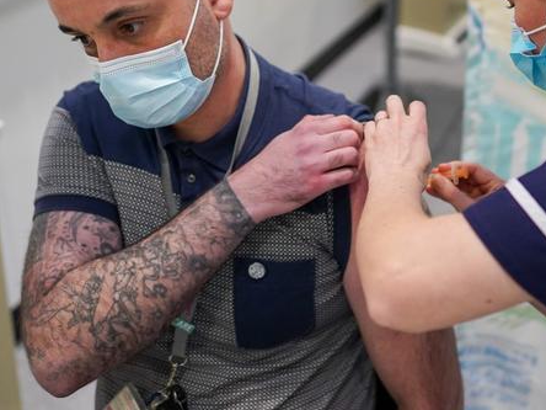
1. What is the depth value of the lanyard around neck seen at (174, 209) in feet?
5.0 feet.
